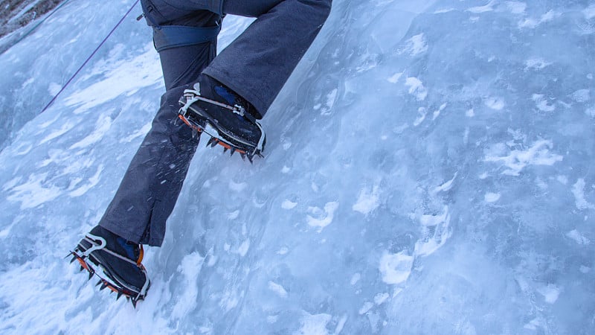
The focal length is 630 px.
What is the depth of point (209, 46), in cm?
206.9
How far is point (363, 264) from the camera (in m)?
1.558
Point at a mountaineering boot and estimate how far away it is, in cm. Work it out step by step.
Pixel: (223, 117)
Endpoints: (187, 89), (263, 149)
Apparent size = sqrt((263 - 187)^2 + (149 - 89)^2) = 97 px
Actual size ≈ 27.0 cm
Distance = focal length * actual size / apparent size = 630 * 27.0 / 97 = 175.4 cm
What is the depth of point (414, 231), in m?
1.548
